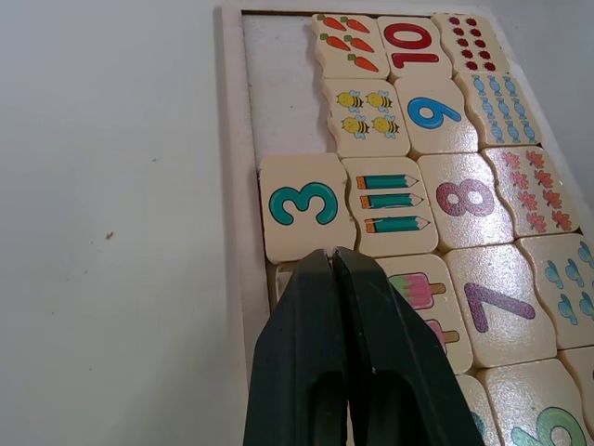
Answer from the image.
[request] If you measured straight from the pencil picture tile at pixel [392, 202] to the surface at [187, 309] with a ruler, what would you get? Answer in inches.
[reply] Approximately 2.8 inches.
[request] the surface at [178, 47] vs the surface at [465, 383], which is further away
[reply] The surface at [178, 47] is further.
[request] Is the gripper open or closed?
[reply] It looks closed.
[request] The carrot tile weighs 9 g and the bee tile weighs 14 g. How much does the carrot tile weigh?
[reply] The carrot tile weighs 9 g.
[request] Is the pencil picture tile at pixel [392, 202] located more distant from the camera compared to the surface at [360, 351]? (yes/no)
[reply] yes
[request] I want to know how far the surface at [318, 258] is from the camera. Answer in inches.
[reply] Roughly 3.6 inches.
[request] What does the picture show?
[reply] A dark gripper is over a tray of pale puzzle tiles printed with colourful numbers and small pictures, on a white surface.
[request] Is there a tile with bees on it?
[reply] Yes, there is.
